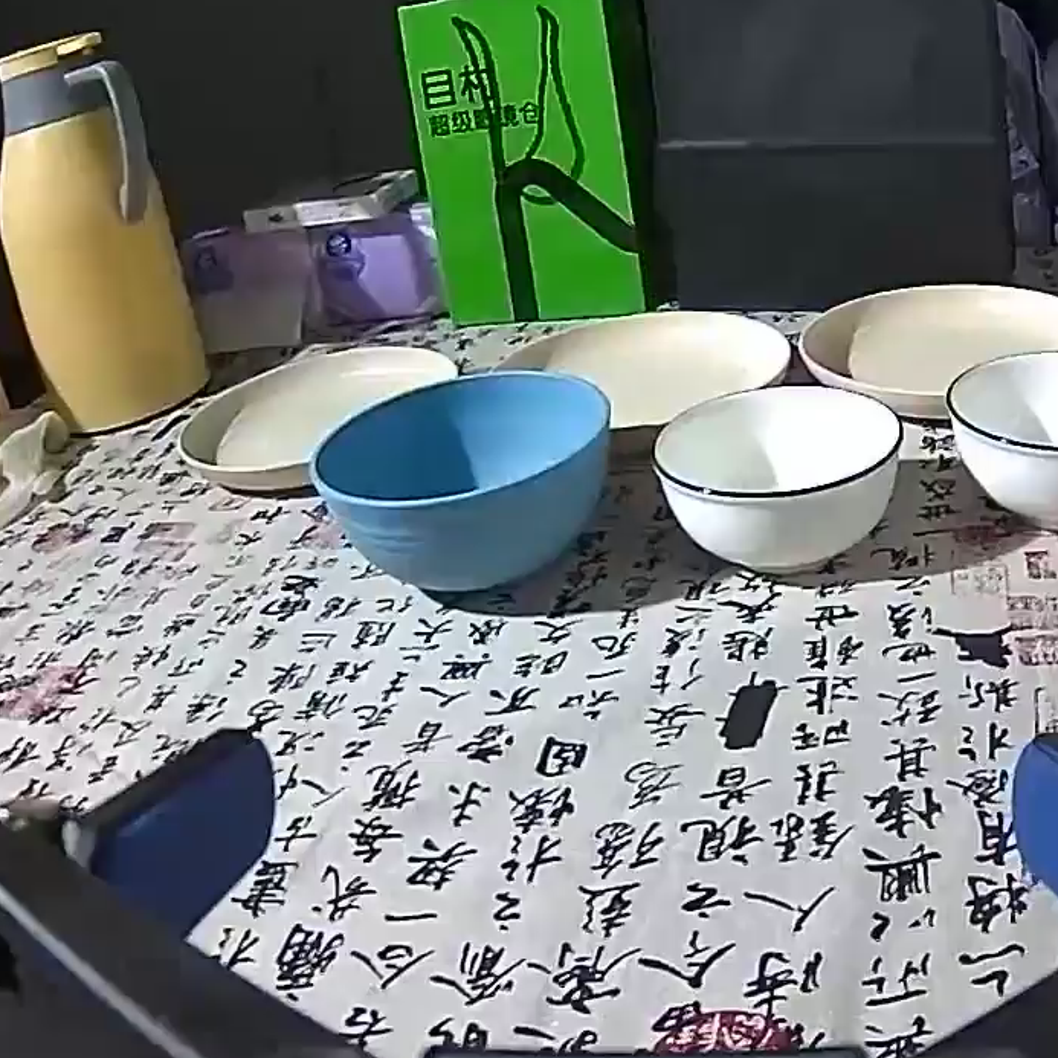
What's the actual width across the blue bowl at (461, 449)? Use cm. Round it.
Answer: 13 cm.
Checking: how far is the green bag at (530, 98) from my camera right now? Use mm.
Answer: 866 mm.
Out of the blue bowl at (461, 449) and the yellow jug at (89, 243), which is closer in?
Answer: The blue bowl.
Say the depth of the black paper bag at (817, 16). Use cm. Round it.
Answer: 77 cm.
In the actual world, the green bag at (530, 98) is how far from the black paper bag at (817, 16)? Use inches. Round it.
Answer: 9 in.
